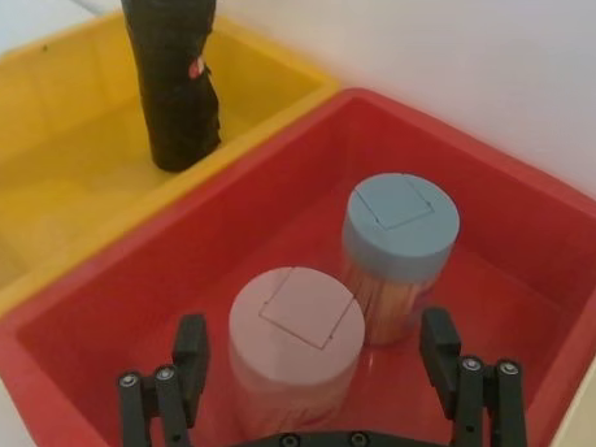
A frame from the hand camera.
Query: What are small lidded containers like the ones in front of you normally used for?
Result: Storing small items.
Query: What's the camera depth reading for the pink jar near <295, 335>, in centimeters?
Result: 16 centimetres
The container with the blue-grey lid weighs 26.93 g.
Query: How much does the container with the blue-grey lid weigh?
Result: 26.93 g
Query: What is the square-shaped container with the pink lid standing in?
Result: It's round, not square, and stands in a bin.
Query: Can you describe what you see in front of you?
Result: Two round containers, one with a pink lid and one with a blue-grey lid, stand in a red bin between my black gripper fingers. Next to it is a yellow bin holding an upright black object with a small red and white mark. A pale wall is behind them.
